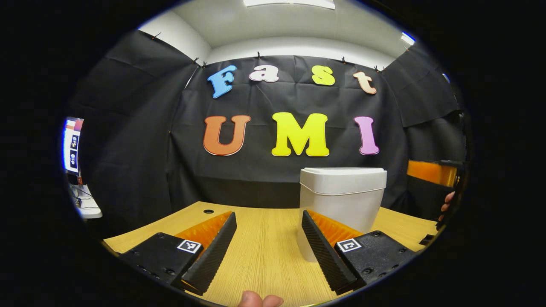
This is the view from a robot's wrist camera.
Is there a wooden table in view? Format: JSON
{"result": true}
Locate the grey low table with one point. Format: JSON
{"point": null}
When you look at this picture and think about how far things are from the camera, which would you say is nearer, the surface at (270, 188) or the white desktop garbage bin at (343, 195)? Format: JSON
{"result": "white desktop garbage bin at (343, 195)"}
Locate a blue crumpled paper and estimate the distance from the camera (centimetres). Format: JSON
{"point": null, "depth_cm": null}
